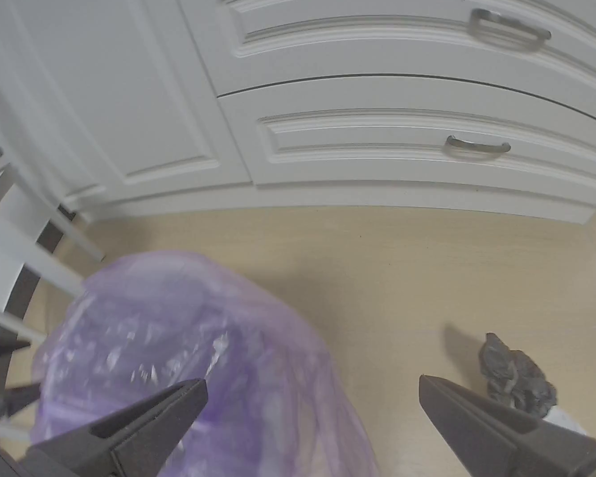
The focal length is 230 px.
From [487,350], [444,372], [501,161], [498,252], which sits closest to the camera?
[487,350]

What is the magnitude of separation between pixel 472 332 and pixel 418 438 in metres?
0.180

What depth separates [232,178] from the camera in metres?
0.463

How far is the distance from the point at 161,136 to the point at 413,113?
43.4 cm

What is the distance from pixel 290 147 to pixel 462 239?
359mm

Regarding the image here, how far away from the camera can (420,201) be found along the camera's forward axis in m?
0.432

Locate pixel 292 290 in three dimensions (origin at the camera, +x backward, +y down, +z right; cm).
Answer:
(-39.6, 9.1, -0.9)

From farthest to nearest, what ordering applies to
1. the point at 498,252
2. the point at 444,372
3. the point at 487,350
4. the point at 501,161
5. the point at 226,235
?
the point at 226,235 > the point at 498,252 > the point at 501,161 > the point at 444,372 > the point at 487,350

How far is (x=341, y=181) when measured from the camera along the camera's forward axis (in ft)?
1.417

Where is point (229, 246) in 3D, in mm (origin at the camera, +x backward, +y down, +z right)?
(-488, 16, -146)

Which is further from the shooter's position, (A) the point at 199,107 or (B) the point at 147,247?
(B) the point at 147,247

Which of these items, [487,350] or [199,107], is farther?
[199,107]

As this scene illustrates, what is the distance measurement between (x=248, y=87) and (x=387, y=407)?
0.494m

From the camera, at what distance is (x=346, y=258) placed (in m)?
0.413

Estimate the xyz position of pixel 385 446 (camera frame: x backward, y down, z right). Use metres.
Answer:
(-0.221, 0.272, 0.116)

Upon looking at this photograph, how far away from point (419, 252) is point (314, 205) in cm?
23.8

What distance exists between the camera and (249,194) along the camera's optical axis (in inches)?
19.83

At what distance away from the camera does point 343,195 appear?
1.521 ft

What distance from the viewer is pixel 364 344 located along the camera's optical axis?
315mm

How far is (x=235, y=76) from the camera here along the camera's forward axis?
0.295 meters

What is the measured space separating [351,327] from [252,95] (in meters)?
0.382

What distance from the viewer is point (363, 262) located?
40.0 centimetres
